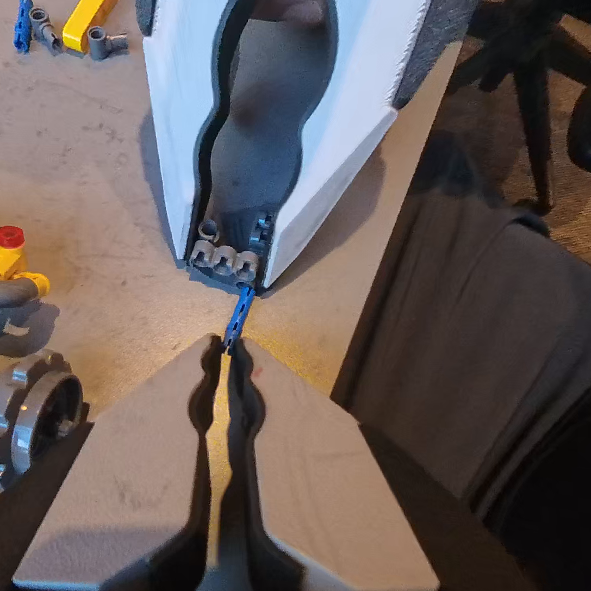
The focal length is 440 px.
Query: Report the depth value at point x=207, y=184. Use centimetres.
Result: 15.4 cm
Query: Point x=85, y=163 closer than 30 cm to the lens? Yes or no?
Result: yes
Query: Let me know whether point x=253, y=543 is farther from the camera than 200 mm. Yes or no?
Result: no
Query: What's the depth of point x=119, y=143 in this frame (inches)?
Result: 7.1 in
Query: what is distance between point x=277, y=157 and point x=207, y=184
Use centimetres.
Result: 4.7 cm
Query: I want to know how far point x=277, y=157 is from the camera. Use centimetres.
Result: 19.3 cm
